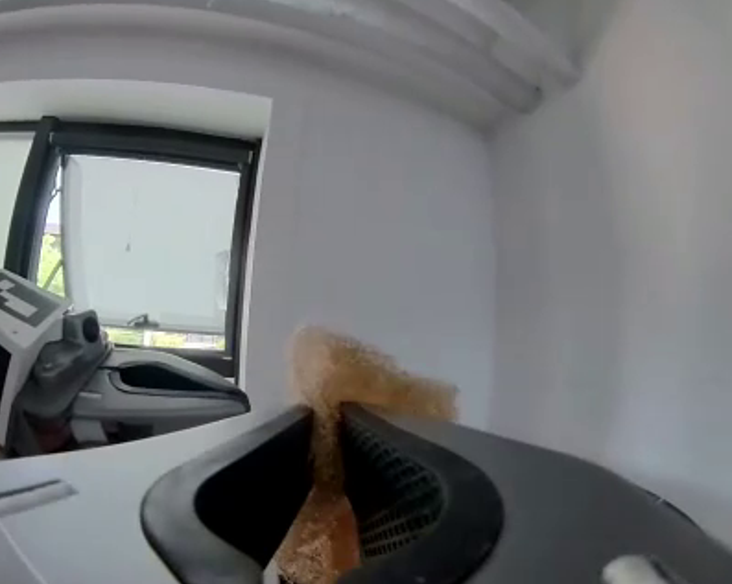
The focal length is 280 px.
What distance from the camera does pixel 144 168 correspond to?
0.85 meters

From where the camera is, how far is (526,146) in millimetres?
971

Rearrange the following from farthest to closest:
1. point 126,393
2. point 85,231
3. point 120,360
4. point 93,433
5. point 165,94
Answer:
point 85,231 > point 165,94 > point 120,360 > point 126,393 > point 93,433

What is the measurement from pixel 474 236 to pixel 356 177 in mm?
555

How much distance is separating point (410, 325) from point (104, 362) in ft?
2.99

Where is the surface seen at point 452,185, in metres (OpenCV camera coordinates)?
(0.360, -0.428, 1.082)

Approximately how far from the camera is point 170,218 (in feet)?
3.02

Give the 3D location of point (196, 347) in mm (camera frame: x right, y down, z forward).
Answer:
(-683, 237, 1005)

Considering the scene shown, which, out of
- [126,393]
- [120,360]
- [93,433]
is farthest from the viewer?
[120,360]

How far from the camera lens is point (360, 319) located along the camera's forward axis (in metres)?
0.90

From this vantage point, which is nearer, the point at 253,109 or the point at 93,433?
the point at 93,433

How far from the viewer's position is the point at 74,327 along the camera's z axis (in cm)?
12.0

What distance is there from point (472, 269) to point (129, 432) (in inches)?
45.71

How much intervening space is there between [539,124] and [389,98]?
0.59 meters

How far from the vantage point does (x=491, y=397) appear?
1181 millimetres

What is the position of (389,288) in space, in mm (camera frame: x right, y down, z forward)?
(81, -12, 946)

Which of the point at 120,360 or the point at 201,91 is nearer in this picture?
the point at 120,360

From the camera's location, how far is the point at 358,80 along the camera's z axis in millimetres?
892

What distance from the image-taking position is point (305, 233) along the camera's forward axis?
32.00 inches

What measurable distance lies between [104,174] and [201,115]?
0.51 m

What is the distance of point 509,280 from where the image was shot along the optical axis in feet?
3.66

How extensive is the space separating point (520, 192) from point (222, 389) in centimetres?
121.7

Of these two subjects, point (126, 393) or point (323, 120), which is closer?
point (126, 393)
